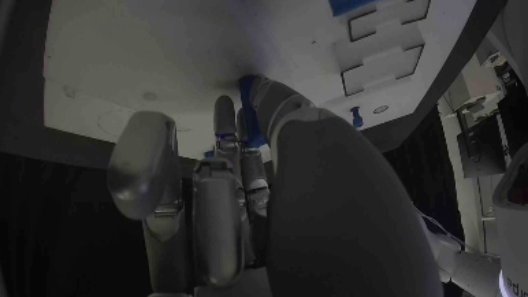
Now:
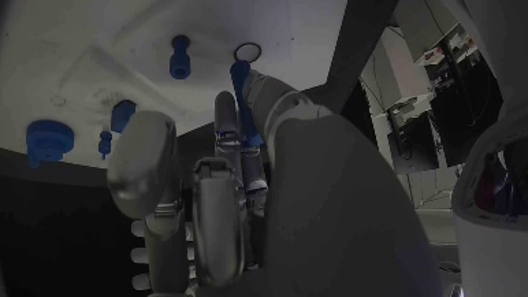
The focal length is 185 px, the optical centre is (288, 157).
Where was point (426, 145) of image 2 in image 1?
[494, 148]
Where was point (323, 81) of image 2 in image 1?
[412, 111]
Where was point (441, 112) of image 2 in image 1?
[507, 115]
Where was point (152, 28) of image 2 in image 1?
[345, 102]
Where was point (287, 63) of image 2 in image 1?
[396, 108]
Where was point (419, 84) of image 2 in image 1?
[488, 82]
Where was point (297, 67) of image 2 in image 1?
[400, 108]
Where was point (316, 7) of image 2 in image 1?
[418, 85]
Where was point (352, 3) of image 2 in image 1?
[436, 79]
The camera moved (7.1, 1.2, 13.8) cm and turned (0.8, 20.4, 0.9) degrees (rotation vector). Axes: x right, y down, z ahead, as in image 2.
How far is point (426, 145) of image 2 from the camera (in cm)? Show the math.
Match in image 1: (494, 148)
Lens distortion: too large to triangulate
Estimated depth ≈ 125.1 cm
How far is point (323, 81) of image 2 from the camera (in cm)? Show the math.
Match in image 1: (412, 111)
Lens distortion: too large to triangulate
Estimated depth ≈ 23.7 cm
